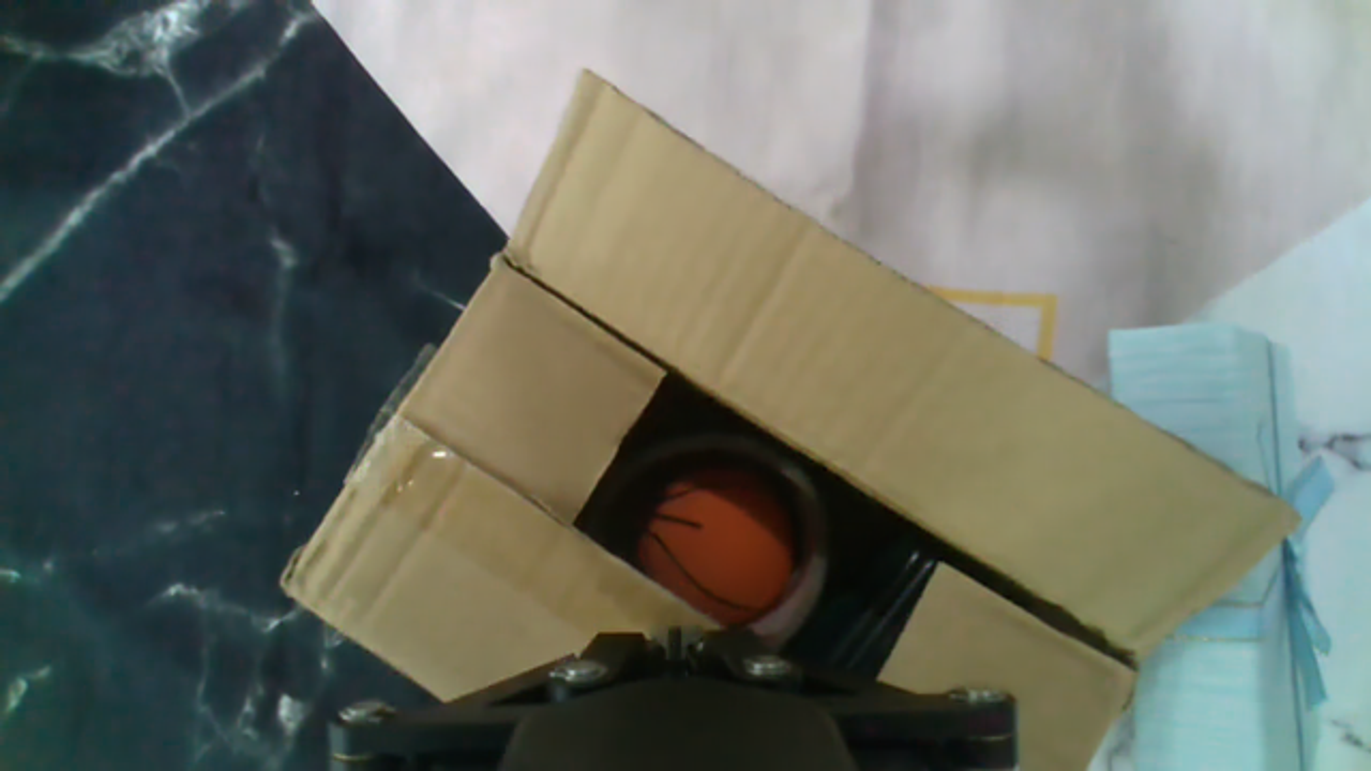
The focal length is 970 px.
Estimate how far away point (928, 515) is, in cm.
25.1
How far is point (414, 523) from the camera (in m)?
0.256
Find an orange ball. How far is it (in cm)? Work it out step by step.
Location: (718, 540)
Endpoints: (662, 500), (789, 584)
Size in the image = sqrt((789 - 662)^2 + (584 - 500)^2) = 152 px
Real size ≈ 5.4 cm
Distance from the camera = focal length * real size / size in the image = 970 * 5.4 / 152 = 34.5 cm
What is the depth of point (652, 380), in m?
0.252
